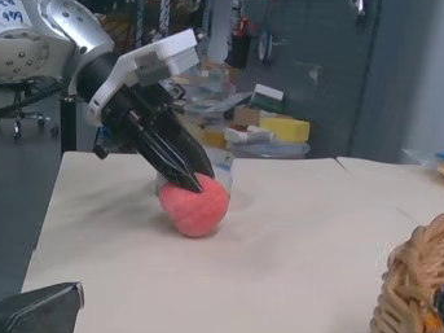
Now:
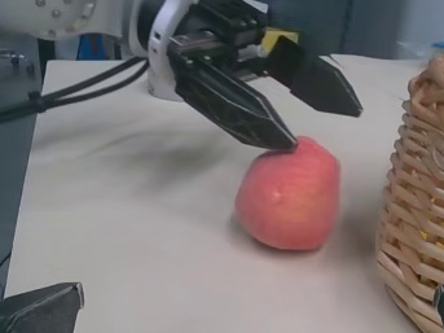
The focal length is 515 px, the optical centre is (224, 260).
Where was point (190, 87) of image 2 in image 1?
moved
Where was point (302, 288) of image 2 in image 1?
out of view
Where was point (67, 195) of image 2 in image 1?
hidden
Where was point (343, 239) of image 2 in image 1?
out of view
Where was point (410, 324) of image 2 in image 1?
out of view
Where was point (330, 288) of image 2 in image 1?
out of view
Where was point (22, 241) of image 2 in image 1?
out of view
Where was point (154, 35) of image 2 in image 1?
moved
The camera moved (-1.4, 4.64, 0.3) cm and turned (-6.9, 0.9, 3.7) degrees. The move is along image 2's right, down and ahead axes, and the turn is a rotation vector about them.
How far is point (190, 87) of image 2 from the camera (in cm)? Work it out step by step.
Match in image 1: it moved, so can't triangulate
Estimated depth ≈ 27.8 cm
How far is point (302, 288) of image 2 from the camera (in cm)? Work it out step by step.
Match in image 1: out of view, so can't triangulate
Estimated depth ≈ 25.5 cm
